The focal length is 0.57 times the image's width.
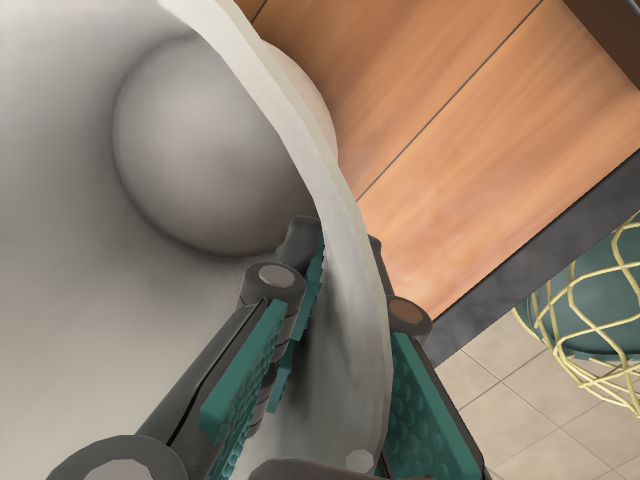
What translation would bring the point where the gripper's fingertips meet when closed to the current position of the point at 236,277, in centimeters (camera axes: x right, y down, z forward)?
(-5.9, 0.4, 13.3)

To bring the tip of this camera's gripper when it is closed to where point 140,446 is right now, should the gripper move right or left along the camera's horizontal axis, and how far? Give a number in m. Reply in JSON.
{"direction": "left", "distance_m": 0.021}

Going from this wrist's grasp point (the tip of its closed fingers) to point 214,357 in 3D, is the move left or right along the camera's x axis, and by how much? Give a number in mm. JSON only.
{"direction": "left", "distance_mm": 18}

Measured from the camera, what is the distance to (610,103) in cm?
24.5

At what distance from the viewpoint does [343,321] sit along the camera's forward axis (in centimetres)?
7.9

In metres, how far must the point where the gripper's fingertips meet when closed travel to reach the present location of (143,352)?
0.113

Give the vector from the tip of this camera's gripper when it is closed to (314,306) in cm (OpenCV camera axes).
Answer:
(-0.1, 0.3, 1.4)

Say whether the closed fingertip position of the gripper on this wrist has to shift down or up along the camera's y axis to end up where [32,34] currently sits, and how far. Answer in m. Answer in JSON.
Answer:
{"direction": "up", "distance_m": 0.105}

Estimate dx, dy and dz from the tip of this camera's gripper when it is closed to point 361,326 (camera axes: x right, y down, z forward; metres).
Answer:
(0.008, -0.008, -0.070)

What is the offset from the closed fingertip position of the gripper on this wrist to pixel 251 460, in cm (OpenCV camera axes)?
(-2.1, 4.7, -1.6)

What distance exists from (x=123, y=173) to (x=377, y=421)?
271 millimetres

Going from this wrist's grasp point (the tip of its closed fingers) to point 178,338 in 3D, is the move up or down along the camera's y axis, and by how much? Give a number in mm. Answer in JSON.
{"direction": "down", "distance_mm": 31}

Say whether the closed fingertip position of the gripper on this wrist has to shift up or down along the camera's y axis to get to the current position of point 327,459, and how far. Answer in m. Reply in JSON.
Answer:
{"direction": "down", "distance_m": 0.027}

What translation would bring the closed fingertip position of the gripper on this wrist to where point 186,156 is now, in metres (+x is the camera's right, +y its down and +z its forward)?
(-0.094, -0.083, 0.133)

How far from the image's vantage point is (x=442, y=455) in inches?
2.52

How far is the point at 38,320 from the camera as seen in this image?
0.178 metres

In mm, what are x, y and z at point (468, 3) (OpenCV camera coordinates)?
(91, -144, 228)

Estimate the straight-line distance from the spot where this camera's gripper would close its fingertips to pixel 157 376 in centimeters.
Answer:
9.9

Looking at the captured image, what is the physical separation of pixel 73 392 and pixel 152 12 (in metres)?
0.171

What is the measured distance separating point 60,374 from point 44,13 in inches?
5.80
